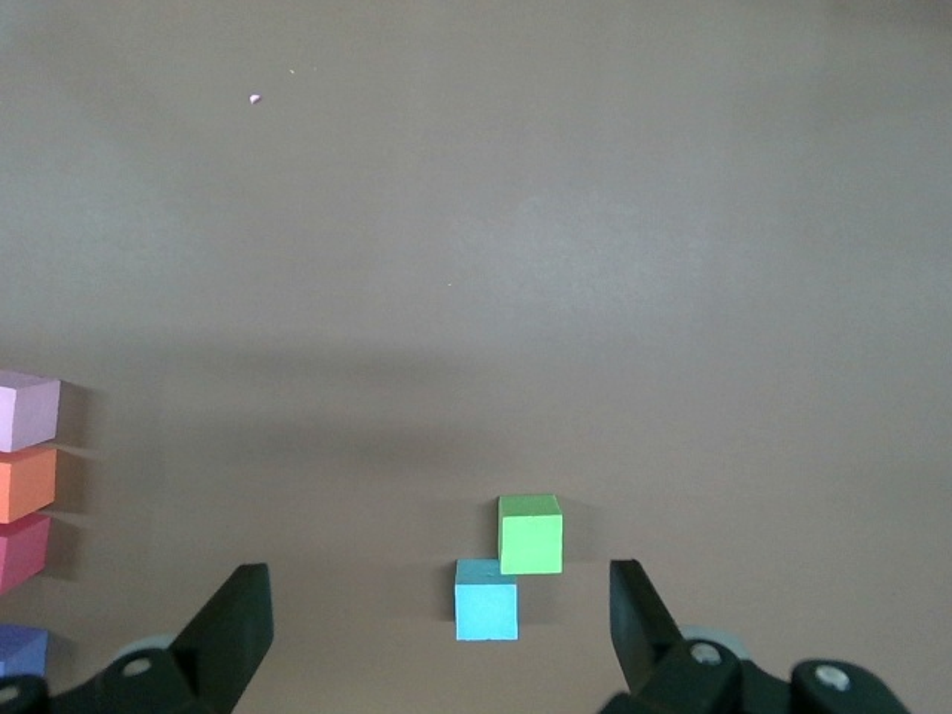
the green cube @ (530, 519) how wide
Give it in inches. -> 2.4 inches
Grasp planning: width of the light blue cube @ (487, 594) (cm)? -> 6.0 centimetres
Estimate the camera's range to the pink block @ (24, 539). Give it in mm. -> 581 millimetres
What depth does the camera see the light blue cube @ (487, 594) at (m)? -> 0.567 metres
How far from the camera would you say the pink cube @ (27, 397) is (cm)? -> 55.7 centimetres
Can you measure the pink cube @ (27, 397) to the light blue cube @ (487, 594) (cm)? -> 49.0 centimetres
